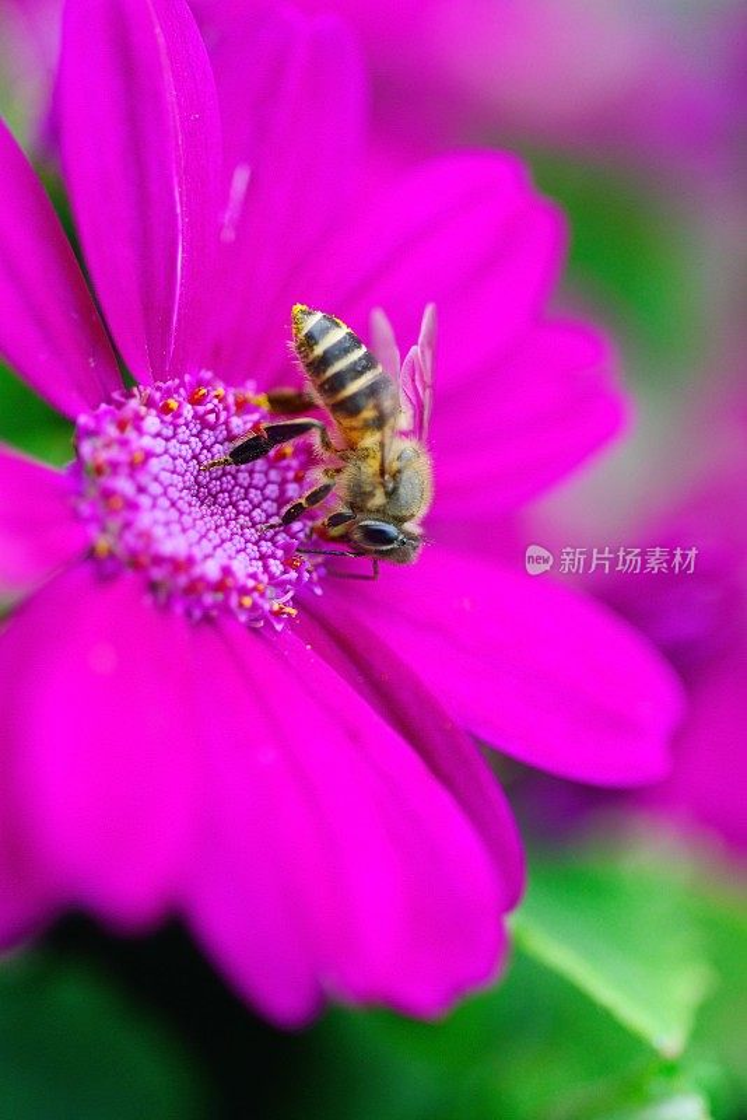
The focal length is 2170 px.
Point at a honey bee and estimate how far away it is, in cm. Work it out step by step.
Pixel: (363, 433)
Endpoints: (340, 321), (376, 570)
Size in the image = √((376 − 340)² + (570 − 321)²) = 252 px
Physical size ≈ 1.1 cm
Distance = focal length × physical size / size in the image = 2170 × 1.1 / 252 = 9.5 cm
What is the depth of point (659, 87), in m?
0.13
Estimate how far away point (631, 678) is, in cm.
9.5
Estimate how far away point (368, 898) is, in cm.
7.7
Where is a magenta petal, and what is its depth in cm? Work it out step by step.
Pixel: (330, 844)
Endpoints: (213, 629), (420, 1012)
Size in the image = √((420 − 213)² + (1012 − 629)²) = 435 px
Physical size ≈ 1.6 cm
Distance = focal length × physical size / size in the image = 2170 × 1.6 / 435 = 8.0 cm
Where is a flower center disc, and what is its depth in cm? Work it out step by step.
Pixel: (193, 501)
Endpoints: (109, 403), (288, 613)
Size in the image = √((288 − 109)² + (613 − 403)²) = 276 px
Physical size ≈ 1.2 cm
Distance = focal length × physical size / size in the image = 2170 × 1.2 / 276 = 9.4 cm
